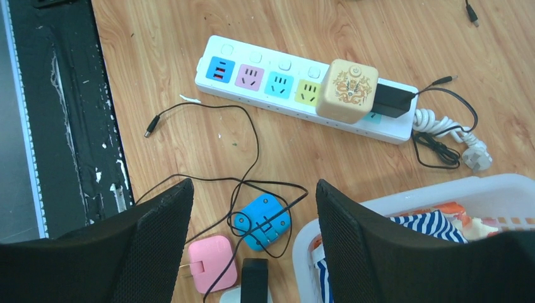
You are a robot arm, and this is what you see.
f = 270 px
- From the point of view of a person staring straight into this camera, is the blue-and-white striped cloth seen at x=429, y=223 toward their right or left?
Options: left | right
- left
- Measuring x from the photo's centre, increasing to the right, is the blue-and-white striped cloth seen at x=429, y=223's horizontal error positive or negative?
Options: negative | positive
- positive
